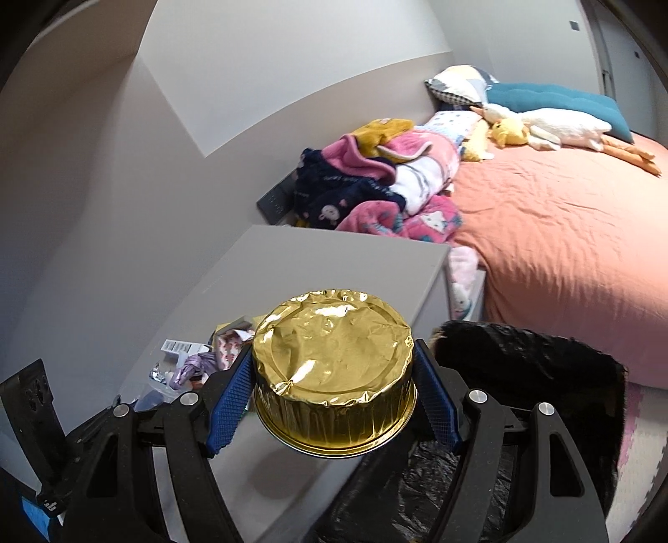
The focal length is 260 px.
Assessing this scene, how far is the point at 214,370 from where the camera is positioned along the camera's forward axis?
322mm

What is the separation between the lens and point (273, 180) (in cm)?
64.7

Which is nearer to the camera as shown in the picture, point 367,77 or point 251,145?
point 251,145

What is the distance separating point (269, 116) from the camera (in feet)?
1.901

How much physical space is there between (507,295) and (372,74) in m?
1.005

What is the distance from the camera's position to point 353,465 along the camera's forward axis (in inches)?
10.05

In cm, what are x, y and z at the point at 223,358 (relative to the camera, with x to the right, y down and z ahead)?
(-14.7, 10.2, 30.5)

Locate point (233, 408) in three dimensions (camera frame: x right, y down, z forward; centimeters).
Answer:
(-3.5, 4.5, 7.7)

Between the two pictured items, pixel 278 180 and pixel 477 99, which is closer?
pixel 278 180

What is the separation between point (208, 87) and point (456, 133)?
103.1 cm

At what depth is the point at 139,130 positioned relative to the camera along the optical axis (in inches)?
13.84

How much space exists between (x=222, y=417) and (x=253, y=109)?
0.705m

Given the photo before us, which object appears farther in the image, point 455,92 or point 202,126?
point 455,92

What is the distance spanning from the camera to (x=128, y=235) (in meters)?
0.404

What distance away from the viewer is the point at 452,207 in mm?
653

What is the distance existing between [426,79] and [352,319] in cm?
176.5

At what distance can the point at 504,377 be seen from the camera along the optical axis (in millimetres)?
313
